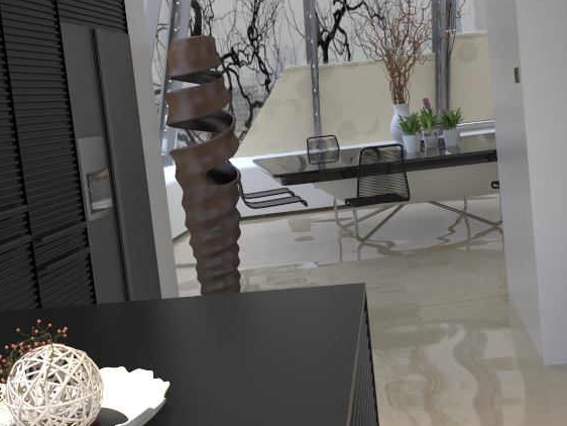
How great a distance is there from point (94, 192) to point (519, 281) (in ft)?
7.60

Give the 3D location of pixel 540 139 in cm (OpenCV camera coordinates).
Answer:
(114, -32, 398)

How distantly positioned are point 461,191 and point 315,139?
341cm

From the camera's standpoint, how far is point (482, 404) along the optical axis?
12.1 ft

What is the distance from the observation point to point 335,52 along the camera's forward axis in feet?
35.1

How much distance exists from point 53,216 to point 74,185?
0.91ft

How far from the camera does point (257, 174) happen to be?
10.5m

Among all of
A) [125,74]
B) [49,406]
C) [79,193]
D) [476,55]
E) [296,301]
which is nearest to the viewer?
[49,406]

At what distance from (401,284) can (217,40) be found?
521 centimetres

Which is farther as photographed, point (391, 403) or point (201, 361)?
point (391, 403)

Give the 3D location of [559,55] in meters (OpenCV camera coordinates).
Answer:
(1.21, -0.69, 3.93)

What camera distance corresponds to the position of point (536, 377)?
3968 mm

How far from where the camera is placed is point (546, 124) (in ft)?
13.0

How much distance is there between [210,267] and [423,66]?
5582 millimetres

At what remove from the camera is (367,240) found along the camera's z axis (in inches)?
322

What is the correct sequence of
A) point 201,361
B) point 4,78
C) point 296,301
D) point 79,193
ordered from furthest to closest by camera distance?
point 79,193 > point 4,78 > point 296,301 > point 201,361

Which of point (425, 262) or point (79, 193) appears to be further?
point (425, 262)

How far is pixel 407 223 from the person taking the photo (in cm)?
897

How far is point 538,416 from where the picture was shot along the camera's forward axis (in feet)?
11.5

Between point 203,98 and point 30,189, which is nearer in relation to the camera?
point 30,189

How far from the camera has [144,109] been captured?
5380 millimetres

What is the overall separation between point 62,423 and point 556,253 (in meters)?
3.17

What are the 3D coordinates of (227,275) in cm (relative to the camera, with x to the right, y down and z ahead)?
(-39, 43, 622)
